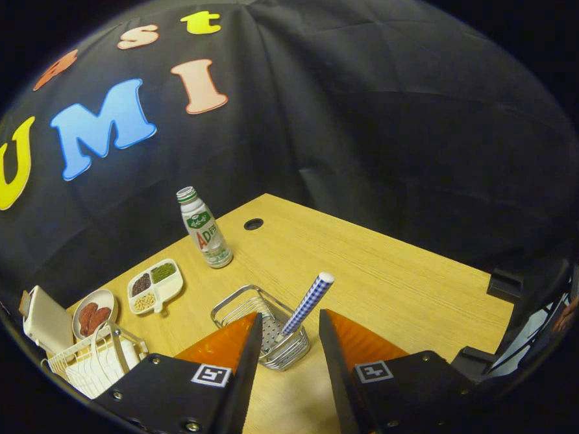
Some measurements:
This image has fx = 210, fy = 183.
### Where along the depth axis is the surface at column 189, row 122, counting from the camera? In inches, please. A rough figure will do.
25 inches

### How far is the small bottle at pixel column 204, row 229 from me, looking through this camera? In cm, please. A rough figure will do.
37 centimetres

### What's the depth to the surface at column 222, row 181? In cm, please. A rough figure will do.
76 centimetres

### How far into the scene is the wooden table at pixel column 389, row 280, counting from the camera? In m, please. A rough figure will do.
0.30 metres

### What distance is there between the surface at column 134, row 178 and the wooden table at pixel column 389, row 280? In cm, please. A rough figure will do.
76 centimetres

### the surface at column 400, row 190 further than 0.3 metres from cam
Yes

